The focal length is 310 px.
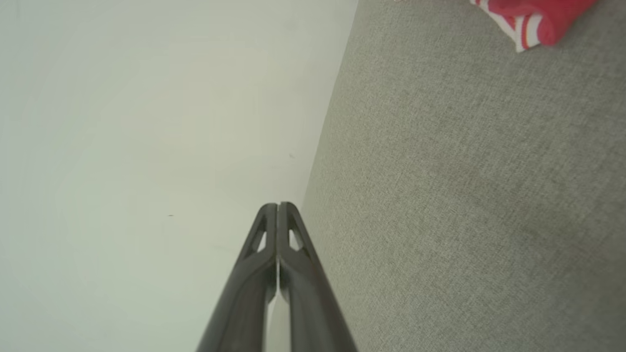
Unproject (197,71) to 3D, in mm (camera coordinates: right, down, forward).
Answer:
(-192, -174, 512)

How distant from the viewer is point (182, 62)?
0.502m

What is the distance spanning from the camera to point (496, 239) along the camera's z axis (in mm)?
162

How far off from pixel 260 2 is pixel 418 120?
41.1cm

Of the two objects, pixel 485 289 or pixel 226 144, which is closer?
pixel 485 289

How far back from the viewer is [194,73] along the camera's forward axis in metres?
0.512

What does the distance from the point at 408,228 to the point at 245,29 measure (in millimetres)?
447

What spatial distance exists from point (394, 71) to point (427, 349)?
229mm

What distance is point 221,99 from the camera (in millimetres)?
534

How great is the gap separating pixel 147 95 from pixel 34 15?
0.617 feet

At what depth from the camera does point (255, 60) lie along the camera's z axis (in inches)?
21.07

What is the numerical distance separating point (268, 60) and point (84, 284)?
0.573 metres

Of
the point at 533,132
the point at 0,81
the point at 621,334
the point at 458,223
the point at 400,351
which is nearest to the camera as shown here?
the point at 621,334

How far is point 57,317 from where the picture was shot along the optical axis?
0.570 meters

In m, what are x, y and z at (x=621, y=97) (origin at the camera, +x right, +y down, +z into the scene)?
(0.119, -0.031, 0.124)

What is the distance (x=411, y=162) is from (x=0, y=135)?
642 millimetres

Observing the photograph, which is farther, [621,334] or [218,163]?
[218,163]

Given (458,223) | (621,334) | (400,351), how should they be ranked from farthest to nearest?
(400,351), (458,223), (621,334)

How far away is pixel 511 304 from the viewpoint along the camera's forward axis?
0.487 feet

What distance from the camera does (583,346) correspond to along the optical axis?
0.119m

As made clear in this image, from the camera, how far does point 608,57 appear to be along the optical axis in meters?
0.130

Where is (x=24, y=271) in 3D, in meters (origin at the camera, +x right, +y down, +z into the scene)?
(-0.571, 0.186, 0.534)
